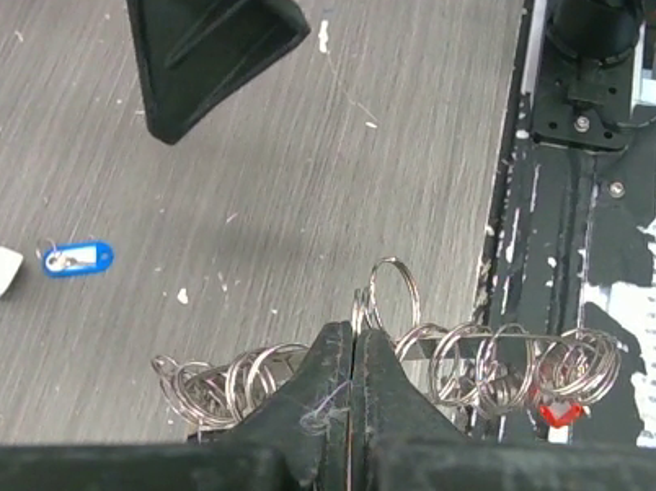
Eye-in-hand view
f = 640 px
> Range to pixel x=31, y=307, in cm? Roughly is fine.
43cm
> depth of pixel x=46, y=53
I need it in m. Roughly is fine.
0.52m
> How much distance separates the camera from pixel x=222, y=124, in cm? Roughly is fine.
48cm
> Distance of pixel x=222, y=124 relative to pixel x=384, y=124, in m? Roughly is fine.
0.12m
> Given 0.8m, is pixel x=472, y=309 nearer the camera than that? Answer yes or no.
yes
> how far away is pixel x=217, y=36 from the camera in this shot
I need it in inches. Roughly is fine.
9in
